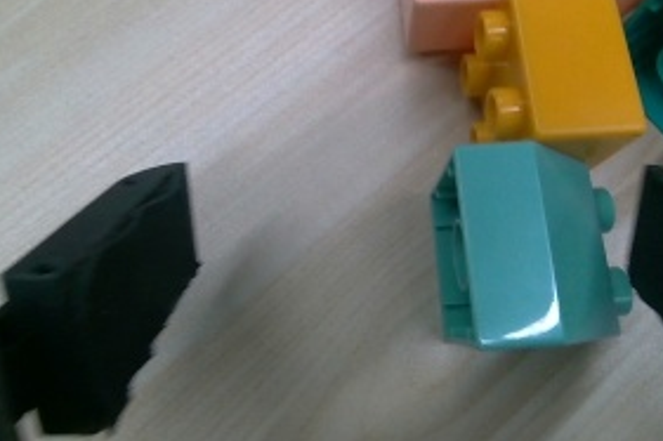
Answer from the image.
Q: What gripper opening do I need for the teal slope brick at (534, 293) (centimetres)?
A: 2.9 centimeters.
